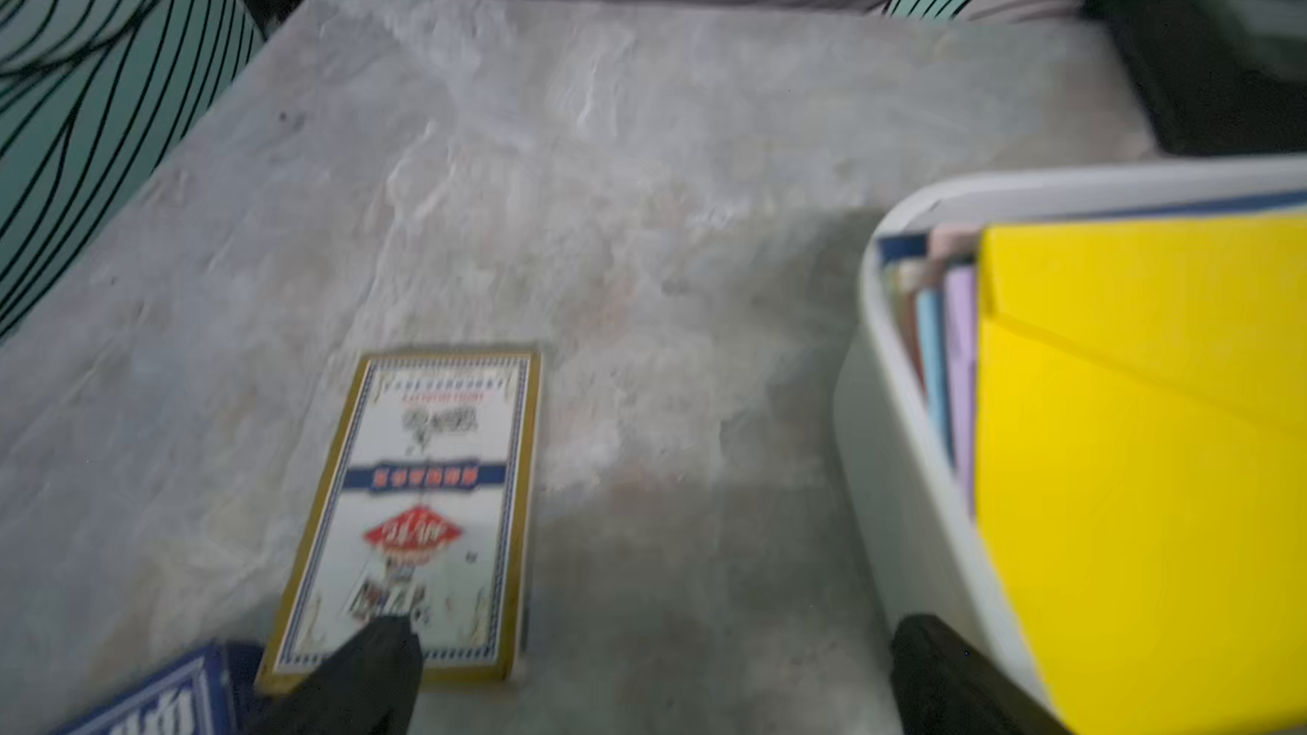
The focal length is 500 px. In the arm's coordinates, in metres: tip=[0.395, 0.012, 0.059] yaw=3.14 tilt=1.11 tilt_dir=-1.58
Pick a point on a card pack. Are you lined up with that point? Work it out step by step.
Card pack: pixel (410, 514)
Spot straight below the gripper: (651, 668)
Error right in the picture ≈ -0.073 m
Error up in the picture ≈ 0.038 m
Picture right, in the arm's axes = (cos(yaw), sin(yaw)) = (cos(3.14), sin(3.14)) = (-1.000, 0.002)
Picture up, in the arm's axes = (-sin(yaw), cos(yaw)) = (-0.002, -1.000)
Move = error right × picture right + error up × picture up = -0.073 × (-1.000, 0.002) + 0.038 × (-0.002, -1.000) = (0.073, -0.038) m
New position = tip + move = (0.395, 0.012) + (0.073, -0.038) = (0.468, -0.026) m
Length of the move = √(0.073² + (-0.038)²) = 0.082 m
Lined up (within 0.02 m)? 0.082 ≥ 0.02, so no
